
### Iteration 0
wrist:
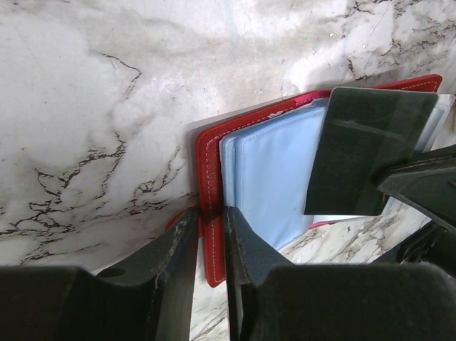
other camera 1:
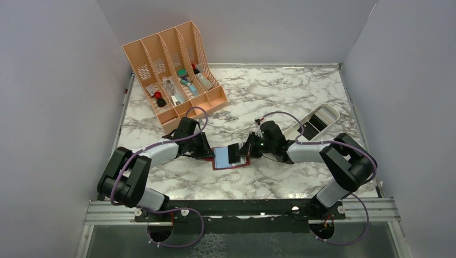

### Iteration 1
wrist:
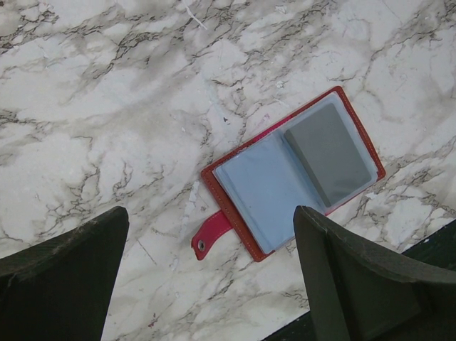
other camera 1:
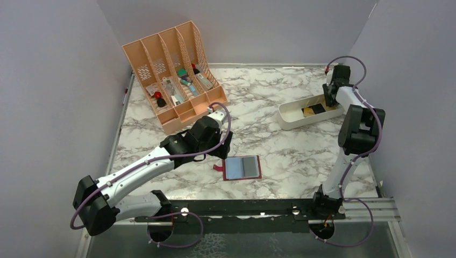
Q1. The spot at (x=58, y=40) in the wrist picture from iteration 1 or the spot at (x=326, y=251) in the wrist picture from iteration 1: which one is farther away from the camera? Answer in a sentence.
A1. When the spot at (x=58, y=40) in the wrist picture from iteration 1 and the spot at (x=326, y=251) in the wrist picture from iteration 1 are compared by camera distance, the farther is the spot at (x=58, y=40) in the wrist picture from iteration 1.

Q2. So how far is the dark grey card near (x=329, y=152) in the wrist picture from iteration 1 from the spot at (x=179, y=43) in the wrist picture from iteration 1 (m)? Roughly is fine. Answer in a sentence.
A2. The estimated distance from the spot at (x=179, y=43) in the wrist picture from iteration 1 to the dark grey card near (x=329, y=152) in the wrist picture from iteration 1 is 0.17 m.

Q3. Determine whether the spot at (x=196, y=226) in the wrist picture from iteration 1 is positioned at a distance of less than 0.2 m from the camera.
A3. no

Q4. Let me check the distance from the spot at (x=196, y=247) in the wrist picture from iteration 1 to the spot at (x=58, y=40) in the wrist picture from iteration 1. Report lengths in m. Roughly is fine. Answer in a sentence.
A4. Going straight from the spot at (x=196, y=247) in the wrist picture from iteration 1 to the spot at (x=58, y=40) in the wrist picture from iteration 1 covers 0.21 m.

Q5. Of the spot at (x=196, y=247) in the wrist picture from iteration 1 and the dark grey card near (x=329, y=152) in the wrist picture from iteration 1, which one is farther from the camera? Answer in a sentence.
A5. Of the pair the dark grey card near (x=329, y=152) in the wrist picture from iteration 1 and the spot at (x=196, y=247) in the wrist picture from iteration 1, the one farther out is the dark grey card near (x=329, y=152) in the wrist picture from iteration 1.

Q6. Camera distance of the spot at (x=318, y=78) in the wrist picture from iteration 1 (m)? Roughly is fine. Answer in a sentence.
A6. The camera's distance to the spot at (x=318, y=78) in the wrist picture from iteration 1 comes out to 0.29 m.

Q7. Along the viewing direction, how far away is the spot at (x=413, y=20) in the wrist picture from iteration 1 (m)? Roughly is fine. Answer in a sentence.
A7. The spot at (x=413, y=20) in the wrist picture from iteration 1 is at a depth of 0.31 m.

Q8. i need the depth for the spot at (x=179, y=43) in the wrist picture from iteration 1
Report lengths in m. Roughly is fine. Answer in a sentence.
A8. The spot at (x=179, y=43) in the wrist picture from iteration 1 lies at roughly 0.27 m from the camera.

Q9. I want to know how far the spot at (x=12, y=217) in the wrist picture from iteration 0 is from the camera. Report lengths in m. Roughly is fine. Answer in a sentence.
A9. The spot at (x=12, y=217) in the wrist picture from iteration 0 lies at roughly 0.10 m from the camera.

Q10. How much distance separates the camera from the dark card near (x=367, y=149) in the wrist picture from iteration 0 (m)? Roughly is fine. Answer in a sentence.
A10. Along the camera's viewing axis, the dark card near (x=367, y=149) in the wrist picture from iteration 0 is 0.17 m out.

